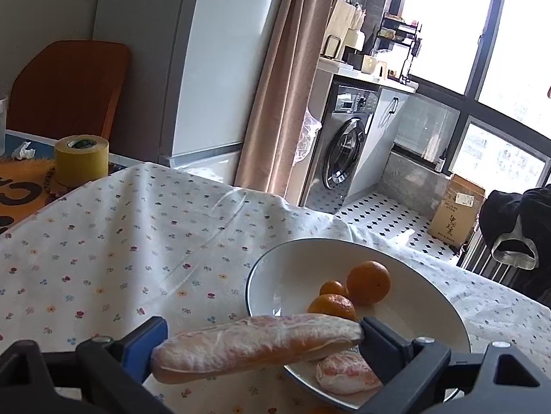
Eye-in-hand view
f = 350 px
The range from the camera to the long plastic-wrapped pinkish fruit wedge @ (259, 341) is 12 centimetres.
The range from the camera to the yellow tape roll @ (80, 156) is 40 centimetres.
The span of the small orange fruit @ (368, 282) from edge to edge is 4 centimetres.
